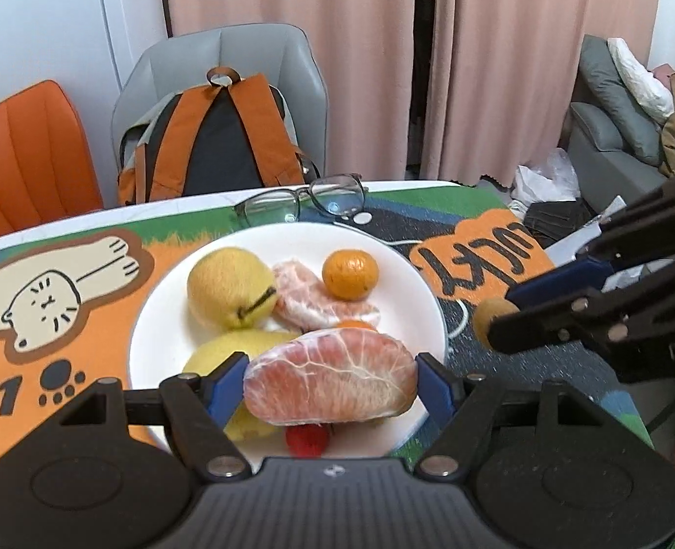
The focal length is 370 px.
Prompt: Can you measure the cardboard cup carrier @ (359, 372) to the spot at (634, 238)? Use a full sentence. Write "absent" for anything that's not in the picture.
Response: absent

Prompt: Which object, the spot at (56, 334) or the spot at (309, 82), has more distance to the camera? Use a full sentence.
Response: In terms of distance to the camera, between the spot at (56, 334) and the spot at (309, 82) the larger belongs to the spot at (309, 82).

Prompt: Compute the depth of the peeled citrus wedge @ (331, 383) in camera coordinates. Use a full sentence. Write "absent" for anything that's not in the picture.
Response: In this image, the depth of the peeled citrus wedge @ (331, 383) is roughly 5.6 in.

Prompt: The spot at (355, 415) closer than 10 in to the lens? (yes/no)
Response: yes

